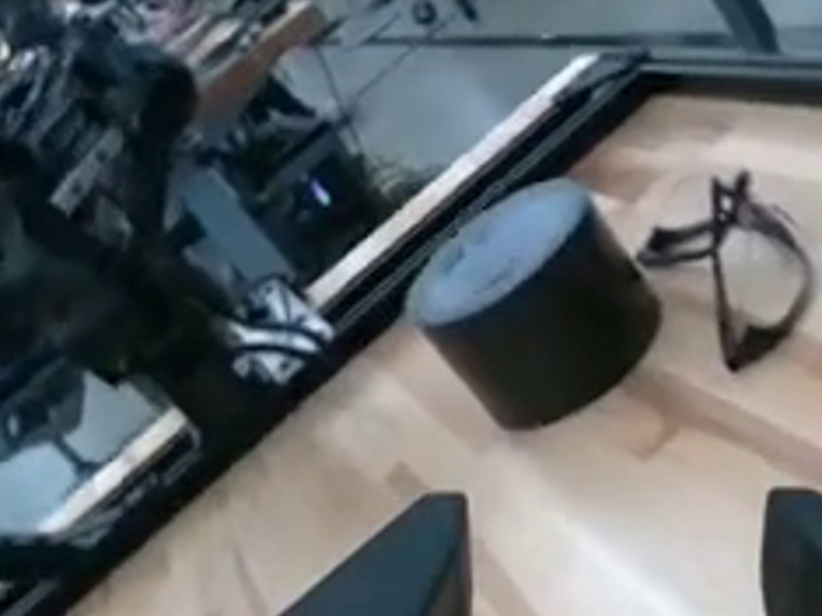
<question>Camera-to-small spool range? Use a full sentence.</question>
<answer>Measured from the camera, the small spool is 516 mm away.</answer>
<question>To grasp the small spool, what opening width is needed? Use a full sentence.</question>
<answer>Side to side, the width of the small spool is about 100 mm.</answer>
